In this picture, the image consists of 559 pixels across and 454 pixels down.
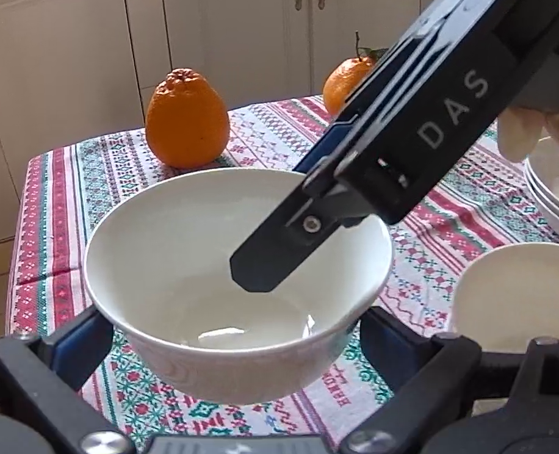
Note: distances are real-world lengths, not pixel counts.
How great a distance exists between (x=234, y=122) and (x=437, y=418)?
48.6cm

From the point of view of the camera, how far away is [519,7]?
8.5cm

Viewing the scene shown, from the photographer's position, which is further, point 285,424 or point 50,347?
point 285,424

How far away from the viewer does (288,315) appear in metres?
0.182

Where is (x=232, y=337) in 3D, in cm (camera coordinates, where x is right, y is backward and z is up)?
(-1.8, -17.7, -4.4)

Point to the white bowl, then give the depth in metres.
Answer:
(182, 286), 0.185 metres

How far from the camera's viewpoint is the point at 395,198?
101mm

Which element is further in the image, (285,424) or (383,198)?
(285,424)

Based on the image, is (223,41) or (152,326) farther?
(223,41)

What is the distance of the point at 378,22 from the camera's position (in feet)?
3.901

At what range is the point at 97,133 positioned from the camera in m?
1.046

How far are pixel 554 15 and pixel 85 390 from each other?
26.3 centimetres

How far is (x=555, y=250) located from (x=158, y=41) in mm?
1000

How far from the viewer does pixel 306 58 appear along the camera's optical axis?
116.9cm

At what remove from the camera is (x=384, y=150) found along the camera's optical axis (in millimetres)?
98

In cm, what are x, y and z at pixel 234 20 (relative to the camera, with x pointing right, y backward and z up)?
(-10.4, -103.6, 50.8)

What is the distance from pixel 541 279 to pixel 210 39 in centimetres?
100.6

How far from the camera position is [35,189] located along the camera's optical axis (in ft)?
1.329
